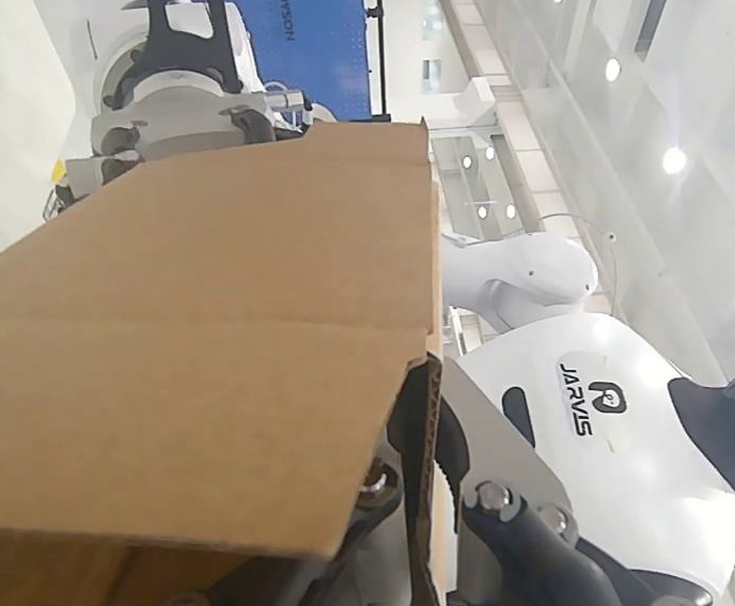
In the real scene, the surface at (486, 478) and the surface at (511, 170) are separated by 6.99 m, point to point.
Looking at the surface at (487, 564) and the surface at (511, 170), what sits nearer the lens is the surface at (487, 564).
Between the surface at (314, 57) and the surface at (627, 19), the object deeper in the scene is the surface at (627, 19).
The nearer to the camera, of the surface at (329, 77) and the surface at (486, 478), is the surface at (486, 478).
From the look of it, the surface at (490, 369) is 0.49 m from the camera.
